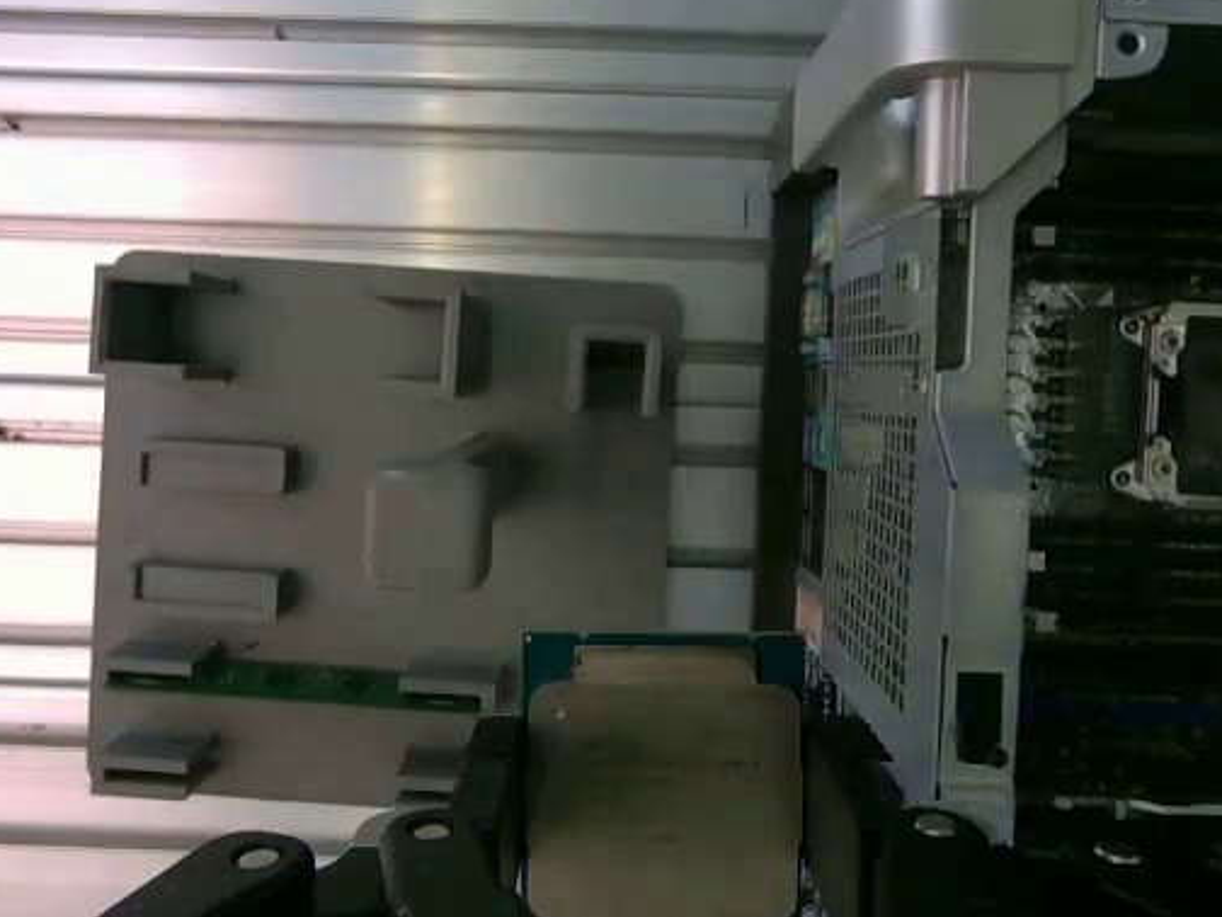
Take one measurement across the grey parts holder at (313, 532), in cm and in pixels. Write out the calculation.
Real size ≈ 21.5 cm
Opposite edges: (100, 521), (664, 553)
Size in pixels = √((664 − 100)² + (553 − 521)²) = 565 px
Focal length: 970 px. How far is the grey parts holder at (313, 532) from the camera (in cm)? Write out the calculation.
Depth = focal length × real size ÷ size in pixels = 970 × 21.5 ÷ 565 = 36.9 cm
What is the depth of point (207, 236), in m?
0.370
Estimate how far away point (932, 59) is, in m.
0.202
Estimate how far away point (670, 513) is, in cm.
37.1
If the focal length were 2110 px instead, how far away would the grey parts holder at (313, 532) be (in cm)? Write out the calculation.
Depth = focal length × real size ÷ size in pixels = 2110 × 21.5 ÷ 565 = 80.3 cm
